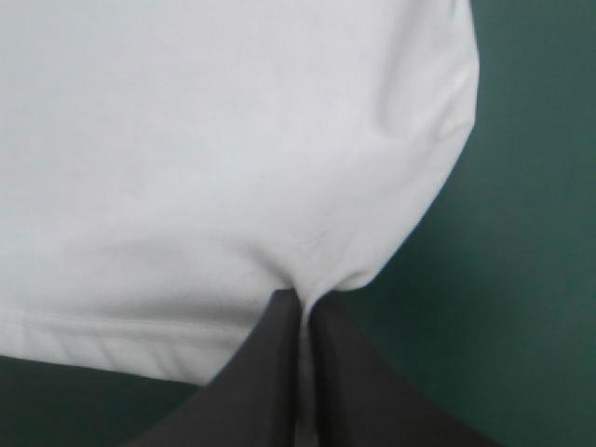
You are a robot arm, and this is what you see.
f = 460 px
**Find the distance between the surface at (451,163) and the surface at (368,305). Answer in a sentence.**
It comes to 7.0 centimetres.

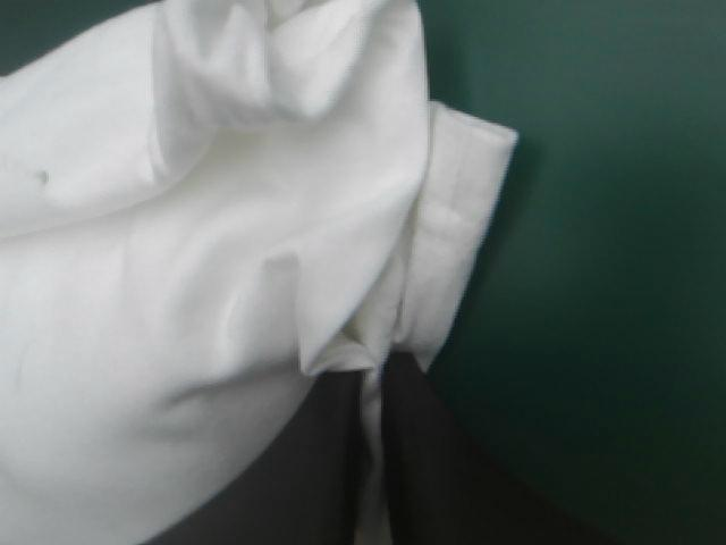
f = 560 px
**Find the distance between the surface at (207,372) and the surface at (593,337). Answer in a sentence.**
It comes to 7.6 centimetres.

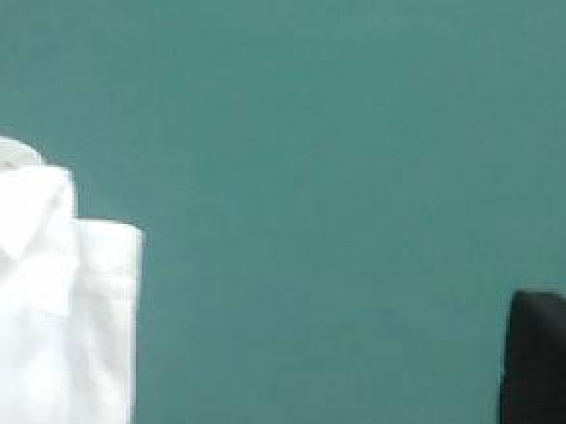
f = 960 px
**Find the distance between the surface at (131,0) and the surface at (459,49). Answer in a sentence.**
It comes to 12.4 centimetres.

